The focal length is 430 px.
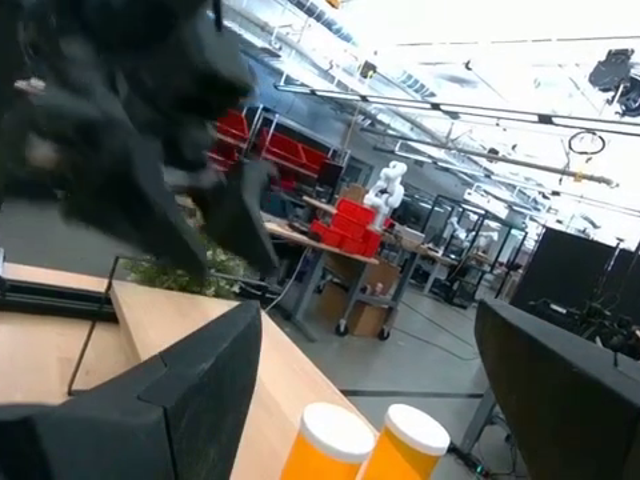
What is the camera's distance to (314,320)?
151.80 inches

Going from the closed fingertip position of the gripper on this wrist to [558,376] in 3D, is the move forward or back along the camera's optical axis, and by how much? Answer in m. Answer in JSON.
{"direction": "back", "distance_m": 0.036}

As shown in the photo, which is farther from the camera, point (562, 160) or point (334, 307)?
point (562, 160)

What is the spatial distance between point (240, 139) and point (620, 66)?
3689 mm

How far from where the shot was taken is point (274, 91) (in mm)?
5282

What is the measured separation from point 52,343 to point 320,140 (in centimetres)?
501.6

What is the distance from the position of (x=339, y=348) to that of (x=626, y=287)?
81.23 inches

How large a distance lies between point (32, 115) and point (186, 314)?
0.323m

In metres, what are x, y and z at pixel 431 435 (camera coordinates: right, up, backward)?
(0.074, -0.130, -0.285)

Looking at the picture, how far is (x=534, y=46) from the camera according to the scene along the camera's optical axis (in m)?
4.202

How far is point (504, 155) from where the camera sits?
5.364 m

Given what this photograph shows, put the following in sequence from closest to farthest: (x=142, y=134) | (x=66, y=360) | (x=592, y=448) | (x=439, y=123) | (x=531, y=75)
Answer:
(x=592, y=448), (x=142, y=134), (x=66, y=360), (x=531, y=75), (x=439, y=123)

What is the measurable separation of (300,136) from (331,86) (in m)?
0.830

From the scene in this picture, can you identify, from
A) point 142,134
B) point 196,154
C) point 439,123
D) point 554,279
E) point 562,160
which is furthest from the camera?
point 439,123

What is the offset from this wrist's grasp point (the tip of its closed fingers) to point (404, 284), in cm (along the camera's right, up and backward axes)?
(82.2, -42.1, -413.7)

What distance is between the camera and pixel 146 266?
0.596 m

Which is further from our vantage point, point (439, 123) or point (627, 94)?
point (439, 123)

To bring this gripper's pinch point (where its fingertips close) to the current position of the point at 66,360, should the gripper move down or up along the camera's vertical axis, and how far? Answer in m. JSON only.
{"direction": "down", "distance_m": 0.138}

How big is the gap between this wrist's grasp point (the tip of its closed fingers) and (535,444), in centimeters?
4.5

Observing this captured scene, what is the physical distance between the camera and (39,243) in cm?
314.2

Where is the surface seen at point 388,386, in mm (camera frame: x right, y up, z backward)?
(492, -1045, -3075)

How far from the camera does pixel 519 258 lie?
5.203 metres

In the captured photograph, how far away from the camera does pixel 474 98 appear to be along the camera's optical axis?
5351mm

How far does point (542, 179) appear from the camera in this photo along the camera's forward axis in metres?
5.087

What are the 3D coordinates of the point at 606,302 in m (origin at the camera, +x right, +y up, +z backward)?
(1.963, -0.425, -2.913)

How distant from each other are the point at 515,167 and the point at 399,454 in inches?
220.59

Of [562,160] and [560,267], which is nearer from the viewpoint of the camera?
[560,267]
